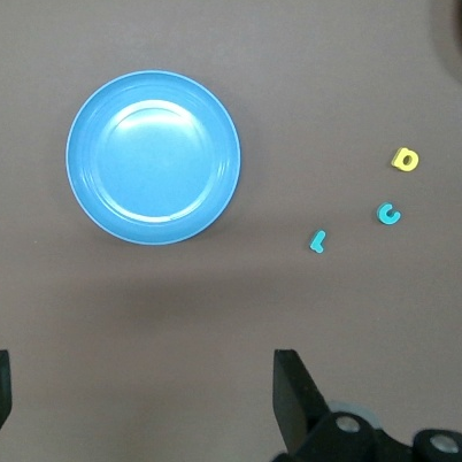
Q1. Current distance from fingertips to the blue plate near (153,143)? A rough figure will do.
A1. 38 cm

